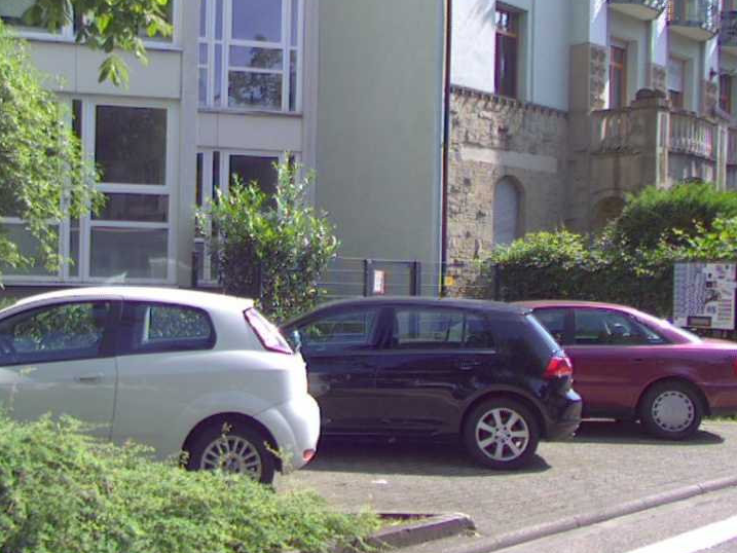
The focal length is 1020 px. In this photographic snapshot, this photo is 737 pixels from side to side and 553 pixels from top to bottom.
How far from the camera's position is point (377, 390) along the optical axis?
9215mm

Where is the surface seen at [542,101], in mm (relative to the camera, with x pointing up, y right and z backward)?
(3754, 3709, -24119)

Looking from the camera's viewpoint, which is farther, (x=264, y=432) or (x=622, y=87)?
(x=622, y=87)

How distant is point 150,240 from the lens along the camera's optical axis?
16.2 m

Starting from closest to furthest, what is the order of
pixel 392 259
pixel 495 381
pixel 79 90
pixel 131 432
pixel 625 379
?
1. pixel 131 432
2. pixel 495 381
3. pixel 625 379
4. pixel 79 90
5. pixel 392 259

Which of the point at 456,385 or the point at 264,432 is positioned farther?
the point at 456,385

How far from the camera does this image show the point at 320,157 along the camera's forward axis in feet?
75.6

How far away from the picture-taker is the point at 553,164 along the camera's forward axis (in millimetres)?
24636

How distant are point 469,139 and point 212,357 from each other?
51.4 feet

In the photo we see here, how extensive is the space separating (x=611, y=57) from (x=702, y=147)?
2.84 m

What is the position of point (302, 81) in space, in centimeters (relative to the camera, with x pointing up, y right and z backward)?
(419, -151, -2301)

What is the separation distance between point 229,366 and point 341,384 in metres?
2.30

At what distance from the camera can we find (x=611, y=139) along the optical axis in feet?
81.6

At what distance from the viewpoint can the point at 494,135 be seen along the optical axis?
22750mm

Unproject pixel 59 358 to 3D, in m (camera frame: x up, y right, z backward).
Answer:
(-0.55, -2.14, -6.85)

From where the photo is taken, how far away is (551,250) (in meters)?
20.3

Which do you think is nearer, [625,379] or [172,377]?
[172,377]

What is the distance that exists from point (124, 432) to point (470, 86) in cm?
1629

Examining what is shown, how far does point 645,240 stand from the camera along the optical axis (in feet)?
66.7

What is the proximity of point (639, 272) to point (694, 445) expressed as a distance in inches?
331

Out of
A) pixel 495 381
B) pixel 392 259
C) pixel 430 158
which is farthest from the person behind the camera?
pixel 430 158

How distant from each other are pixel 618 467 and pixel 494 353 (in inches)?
55.7

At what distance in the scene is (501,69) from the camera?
23.6 metres
